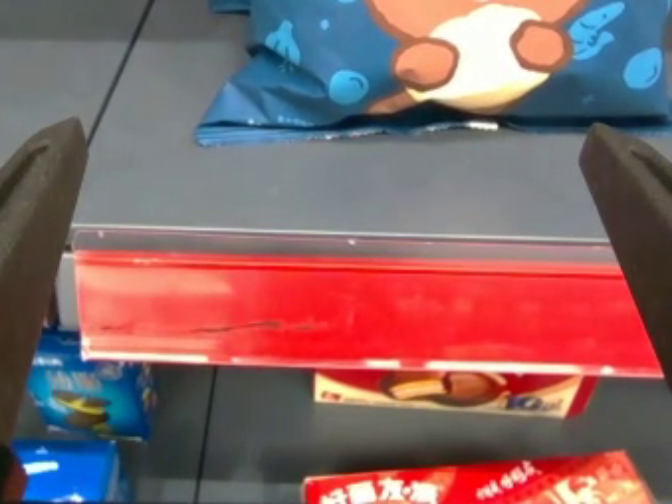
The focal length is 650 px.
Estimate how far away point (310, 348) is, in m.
0.242
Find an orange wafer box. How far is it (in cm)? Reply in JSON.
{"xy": [593, 481], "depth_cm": 47.7}
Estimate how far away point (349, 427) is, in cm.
60.4
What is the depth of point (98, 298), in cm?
23.8
